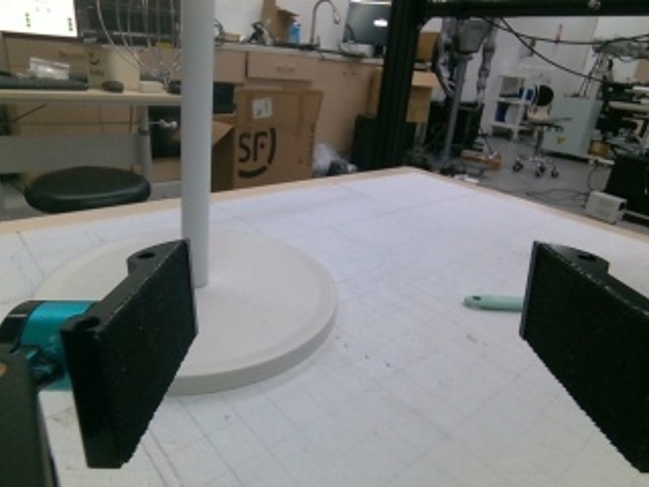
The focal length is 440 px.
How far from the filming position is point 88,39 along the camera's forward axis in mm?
1632

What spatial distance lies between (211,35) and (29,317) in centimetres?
22.8

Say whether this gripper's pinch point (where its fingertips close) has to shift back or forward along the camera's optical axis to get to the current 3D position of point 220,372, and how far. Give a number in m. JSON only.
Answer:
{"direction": "forward", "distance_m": 0.119}

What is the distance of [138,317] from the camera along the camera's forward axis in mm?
75

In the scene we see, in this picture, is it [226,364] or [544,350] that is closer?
[544,350]

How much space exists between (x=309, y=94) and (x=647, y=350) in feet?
6.660

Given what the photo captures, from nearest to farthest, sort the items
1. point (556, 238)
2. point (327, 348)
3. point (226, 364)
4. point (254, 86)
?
point (226, 364) < point (327, 348) < point (556, 238) < point (254, 86)

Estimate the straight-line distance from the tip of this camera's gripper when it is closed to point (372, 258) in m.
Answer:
0.303

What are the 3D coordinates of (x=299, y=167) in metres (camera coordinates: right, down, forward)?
(-0.121, -0.360, 2.077)

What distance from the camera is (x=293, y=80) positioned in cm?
298.2

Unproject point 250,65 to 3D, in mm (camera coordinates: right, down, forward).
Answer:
(-469, -1123, 2758)

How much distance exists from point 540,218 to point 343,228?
11.49 inches

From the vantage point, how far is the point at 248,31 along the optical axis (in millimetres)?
3065

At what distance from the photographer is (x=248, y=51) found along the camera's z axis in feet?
8.935

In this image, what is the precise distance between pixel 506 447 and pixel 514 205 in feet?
1.553

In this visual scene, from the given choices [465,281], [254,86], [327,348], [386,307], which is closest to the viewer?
[327,348]

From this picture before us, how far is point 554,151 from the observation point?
4.462 meters

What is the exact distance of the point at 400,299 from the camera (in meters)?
0.348

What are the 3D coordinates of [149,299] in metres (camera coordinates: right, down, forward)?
(-0.032, 0.010, 0.078)

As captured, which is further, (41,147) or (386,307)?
(41,147)

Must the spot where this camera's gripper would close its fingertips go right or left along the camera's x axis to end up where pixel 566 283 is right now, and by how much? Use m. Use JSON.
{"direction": "right", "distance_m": 0.040}

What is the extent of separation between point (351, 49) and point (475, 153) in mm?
1429

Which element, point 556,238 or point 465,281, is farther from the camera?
point 556,238

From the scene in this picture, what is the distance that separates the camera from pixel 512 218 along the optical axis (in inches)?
22.86

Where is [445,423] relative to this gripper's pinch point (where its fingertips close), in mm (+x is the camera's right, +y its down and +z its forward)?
(55, 88, 119)

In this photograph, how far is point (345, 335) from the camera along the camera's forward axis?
295 millimetres

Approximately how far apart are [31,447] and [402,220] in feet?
1.636
